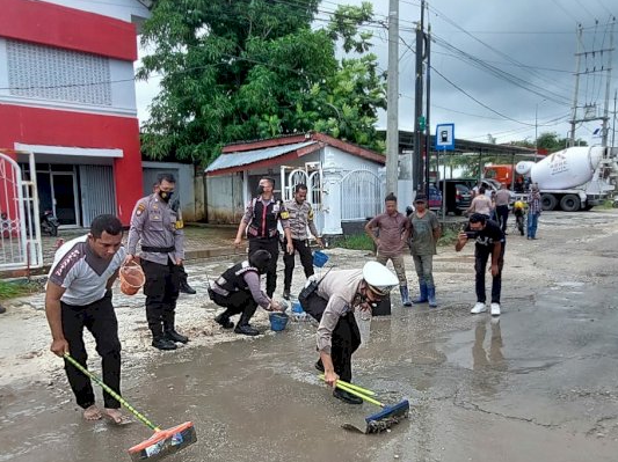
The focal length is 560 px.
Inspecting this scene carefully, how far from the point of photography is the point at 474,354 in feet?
18.0

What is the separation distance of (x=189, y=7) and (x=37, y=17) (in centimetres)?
470

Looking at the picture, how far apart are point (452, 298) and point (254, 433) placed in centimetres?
526

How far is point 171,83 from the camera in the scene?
1909 centimetres

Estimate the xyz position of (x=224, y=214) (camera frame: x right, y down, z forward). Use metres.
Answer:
(-3.00, -0.56, 20.09)

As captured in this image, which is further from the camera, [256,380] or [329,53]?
[329,53]

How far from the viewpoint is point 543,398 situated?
14.0 ft

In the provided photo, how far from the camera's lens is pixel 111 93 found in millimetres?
17735

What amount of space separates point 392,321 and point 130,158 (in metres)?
13.5

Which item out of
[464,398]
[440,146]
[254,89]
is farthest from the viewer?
[254,89]

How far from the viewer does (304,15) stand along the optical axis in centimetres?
1936

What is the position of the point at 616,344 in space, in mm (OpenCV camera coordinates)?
(3147, 1164, 5682)

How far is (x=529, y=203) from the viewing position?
17.2 metres

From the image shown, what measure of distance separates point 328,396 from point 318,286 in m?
0.87

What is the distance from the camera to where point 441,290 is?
9040 mm

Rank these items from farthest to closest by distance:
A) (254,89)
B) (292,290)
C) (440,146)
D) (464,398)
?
(254,89) > (440,146) > (292,290) > (464,398)

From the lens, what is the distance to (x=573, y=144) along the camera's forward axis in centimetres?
3813

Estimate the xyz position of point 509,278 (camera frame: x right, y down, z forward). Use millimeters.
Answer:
(3558, 847, 9934)

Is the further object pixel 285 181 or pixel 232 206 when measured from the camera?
pixel 232 206

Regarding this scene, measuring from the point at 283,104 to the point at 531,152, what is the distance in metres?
14.9

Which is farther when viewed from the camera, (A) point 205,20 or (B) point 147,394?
(A) point 205,20

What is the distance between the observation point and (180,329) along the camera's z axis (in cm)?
654

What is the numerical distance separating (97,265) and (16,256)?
683 centimetres
